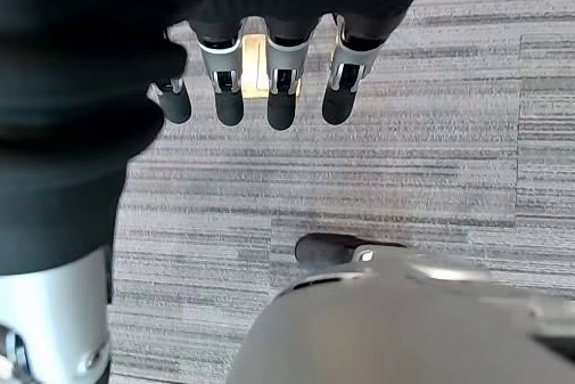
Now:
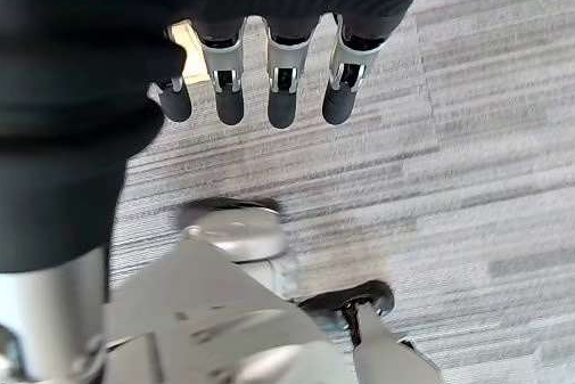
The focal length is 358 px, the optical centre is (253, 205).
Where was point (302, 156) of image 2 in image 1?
[361, 184]
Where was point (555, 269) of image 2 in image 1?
out of view
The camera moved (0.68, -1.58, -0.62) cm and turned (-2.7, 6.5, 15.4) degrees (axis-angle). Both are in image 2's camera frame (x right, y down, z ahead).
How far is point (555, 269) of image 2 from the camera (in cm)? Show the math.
Same point in image 1: out of view, so can't triangulate
Depth: about 57.9 cm
